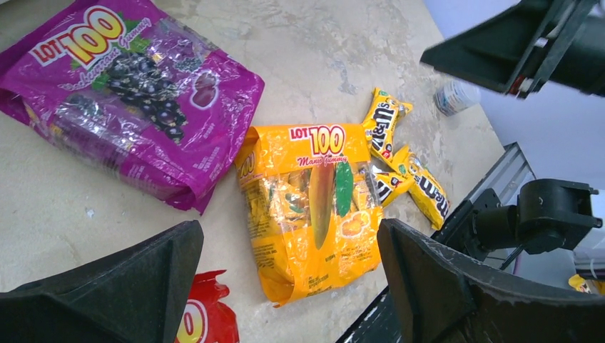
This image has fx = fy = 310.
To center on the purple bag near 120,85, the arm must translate left.
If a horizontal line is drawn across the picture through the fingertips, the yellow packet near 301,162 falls above it.
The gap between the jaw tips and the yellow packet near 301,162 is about 13.3 cm.
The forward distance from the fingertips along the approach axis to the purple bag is 12.8 cm.
